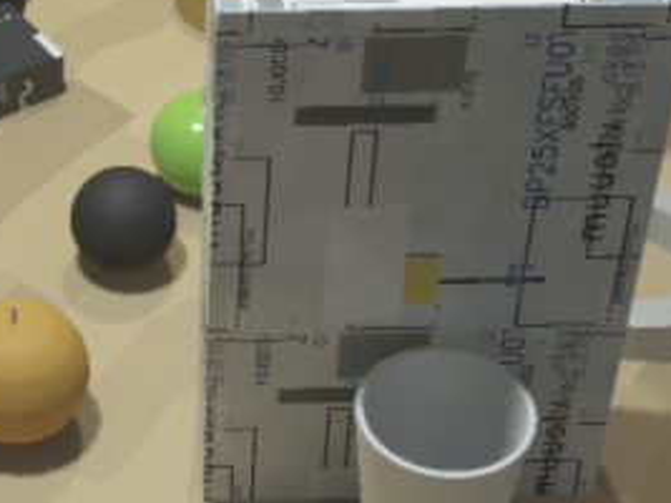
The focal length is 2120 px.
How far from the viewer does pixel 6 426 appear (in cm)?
99.2

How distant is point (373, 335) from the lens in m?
0.94

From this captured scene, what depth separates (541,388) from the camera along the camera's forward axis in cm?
97.5

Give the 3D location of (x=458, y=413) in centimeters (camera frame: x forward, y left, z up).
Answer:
(96.1, -5.4, -7.2)

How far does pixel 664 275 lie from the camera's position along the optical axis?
3.757ft

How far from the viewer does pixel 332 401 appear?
969 mm

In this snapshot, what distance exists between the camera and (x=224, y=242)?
897 millimetres

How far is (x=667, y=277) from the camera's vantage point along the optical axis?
45.04 inches

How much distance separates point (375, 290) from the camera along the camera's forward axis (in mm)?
924

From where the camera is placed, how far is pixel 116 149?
3.922 ft
